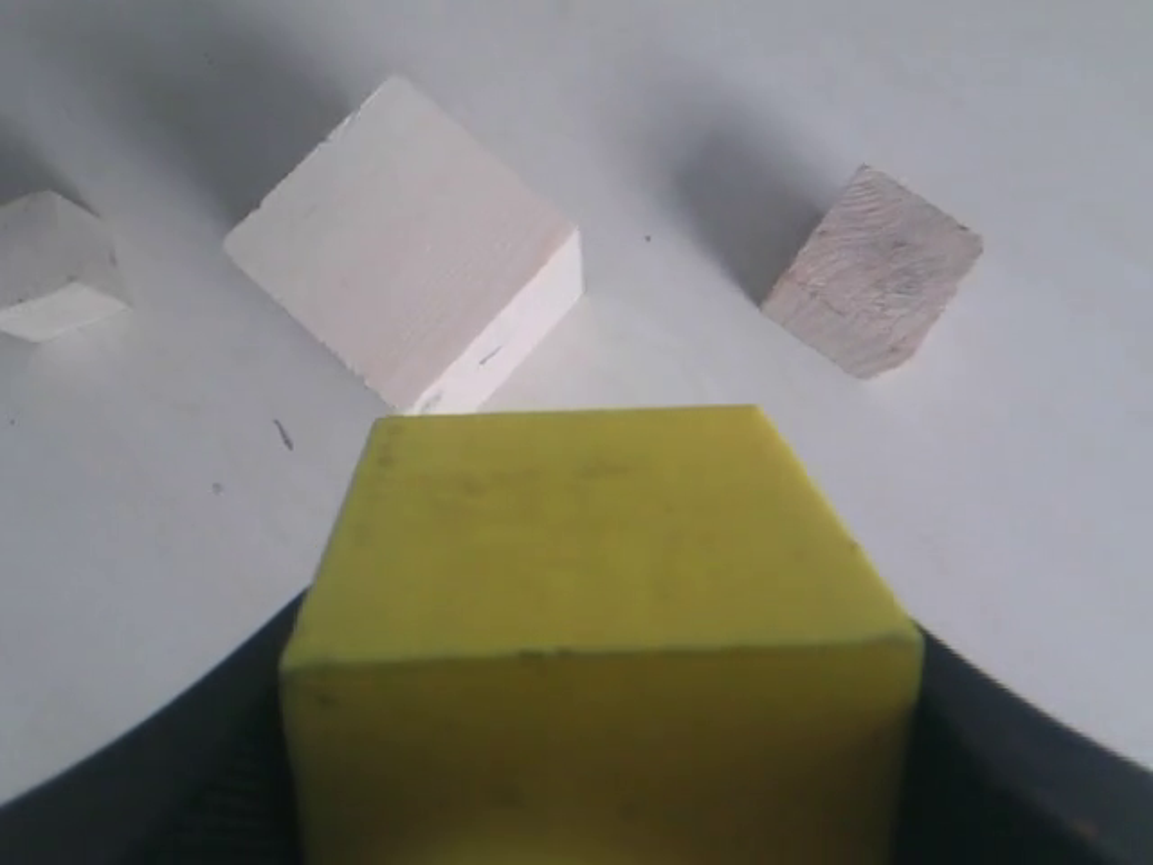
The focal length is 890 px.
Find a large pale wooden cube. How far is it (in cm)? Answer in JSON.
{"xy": [402, 244], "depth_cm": 27.5}
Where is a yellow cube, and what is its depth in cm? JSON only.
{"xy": [595, 638], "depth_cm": 7.9}
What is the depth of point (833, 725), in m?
0.082
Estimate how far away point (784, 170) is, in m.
0.362
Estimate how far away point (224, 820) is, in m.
0.074
